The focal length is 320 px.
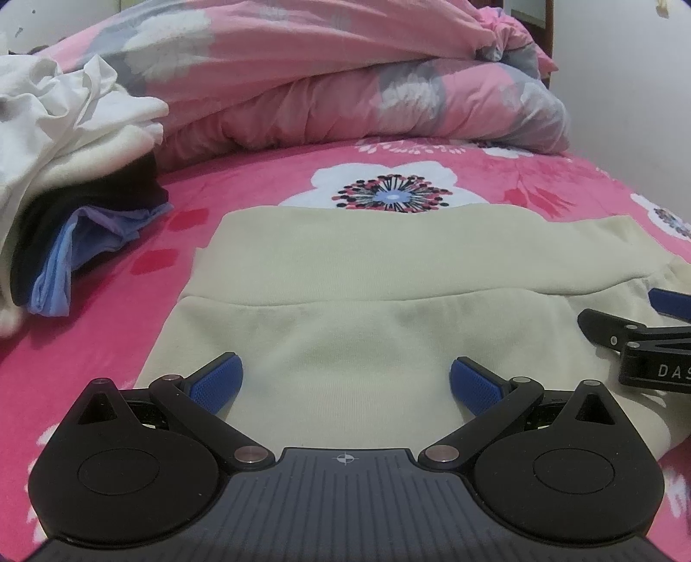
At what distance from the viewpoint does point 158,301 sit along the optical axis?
205 millimetres

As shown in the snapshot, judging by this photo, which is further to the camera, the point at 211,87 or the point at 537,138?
the point at 537,138

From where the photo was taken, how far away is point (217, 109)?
40.1 centimetres

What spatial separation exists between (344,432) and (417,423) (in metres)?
0.03

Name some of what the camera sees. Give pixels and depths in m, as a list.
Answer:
- cream garment [345, 276]: 0.169 m
- pink flowered bed sheet [108, 346]: 0.165 m

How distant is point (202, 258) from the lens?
195 millimetres

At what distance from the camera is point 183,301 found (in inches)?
6.27

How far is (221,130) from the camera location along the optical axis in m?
0.45

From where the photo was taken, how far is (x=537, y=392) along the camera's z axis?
0.08m

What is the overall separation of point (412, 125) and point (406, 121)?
15 mm

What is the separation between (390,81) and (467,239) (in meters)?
0.43

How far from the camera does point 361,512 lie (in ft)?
0.15

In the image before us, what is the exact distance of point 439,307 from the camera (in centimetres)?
15.2

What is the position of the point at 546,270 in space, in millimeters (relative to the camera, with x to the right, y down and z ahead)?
(126, -8, 175)

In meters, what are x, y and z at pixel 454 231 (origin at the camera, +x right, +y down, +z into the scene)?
(0.069, -0.033, 0.197)

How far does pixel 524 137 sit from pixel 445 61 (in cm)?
24.3

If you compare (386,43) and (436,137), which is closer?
(386,43)

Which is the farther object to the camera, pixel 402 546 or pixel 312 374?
pixel 312 374
